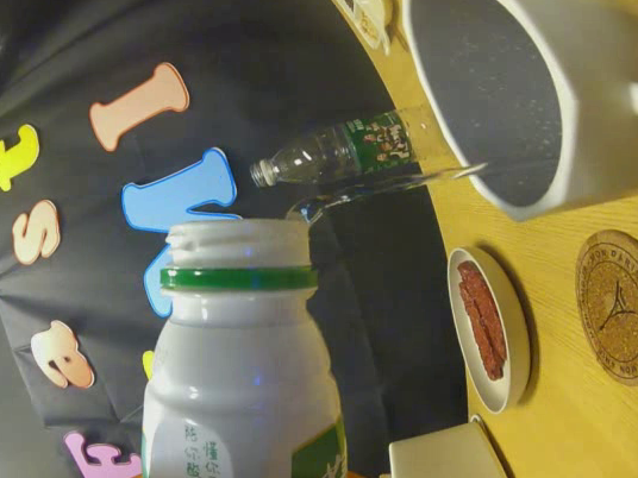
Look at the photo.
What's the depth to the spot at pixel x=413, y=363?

Roughly 68.8 cm.

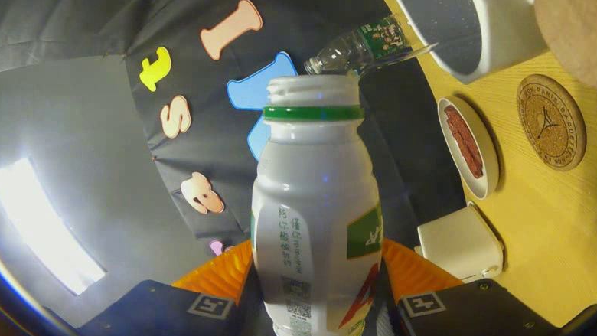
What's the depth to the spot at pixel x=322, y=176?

Roughly 8.0 cm.

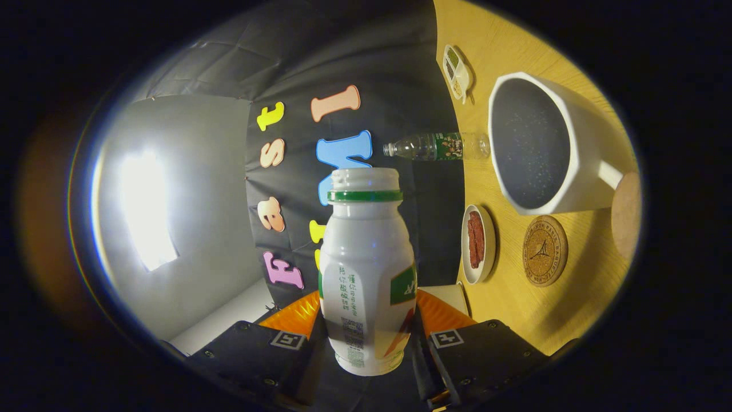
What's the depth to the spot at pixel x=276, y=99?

Roughly 87.5 cm.

